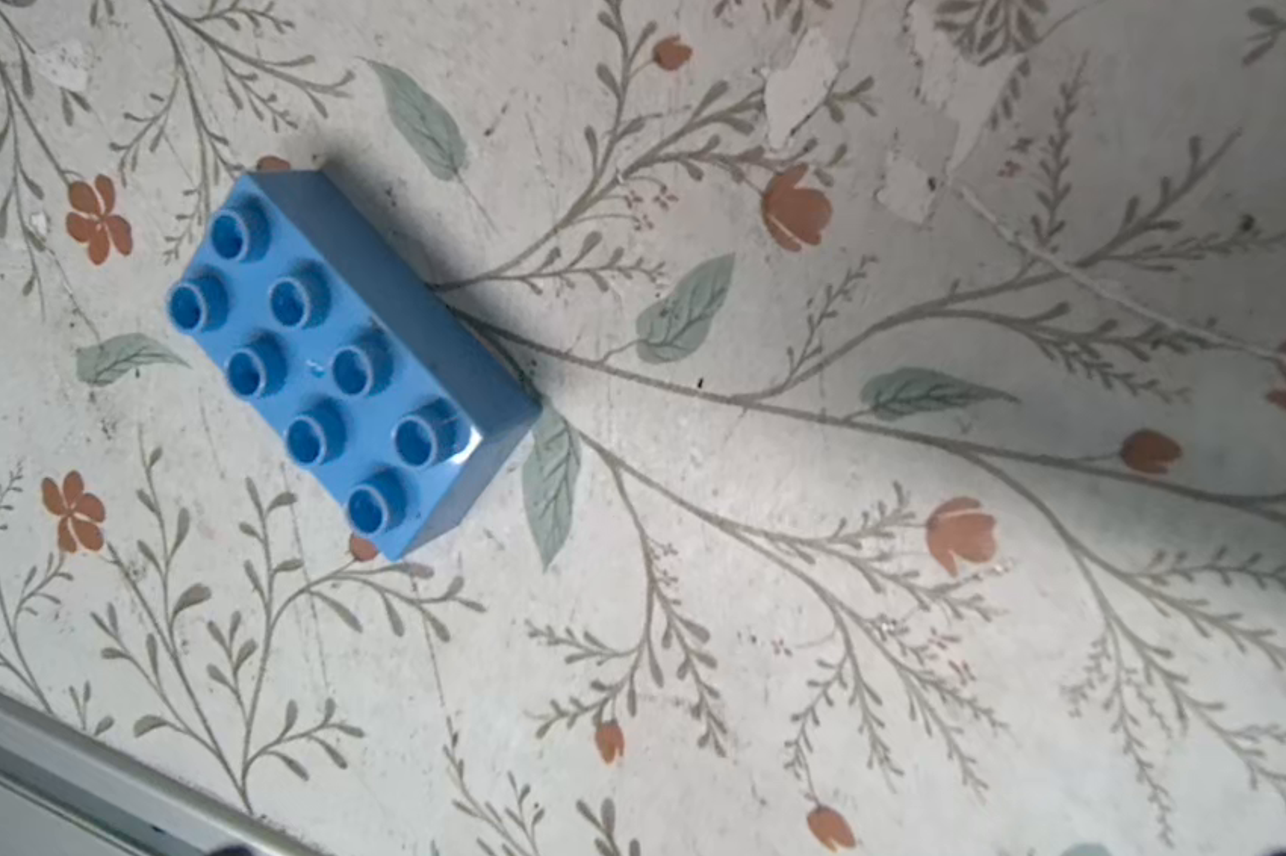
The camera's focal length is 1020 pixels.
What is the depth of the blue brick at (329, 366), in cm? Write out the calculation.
Real size: about 3.6 cm
Edge pixels: (269, 424), (420, 282)
Size in pixels = sqrt((420 - 269)^2 + (424 - 282)^2) = 207 px
Depth = focal length * real size / size in pixels = 1020 * 3.6 / 207 = 17.7 cm
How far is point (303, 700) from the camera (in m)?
0.216
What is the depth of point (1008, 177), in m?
0.158
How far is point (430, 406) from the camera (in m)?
0.174
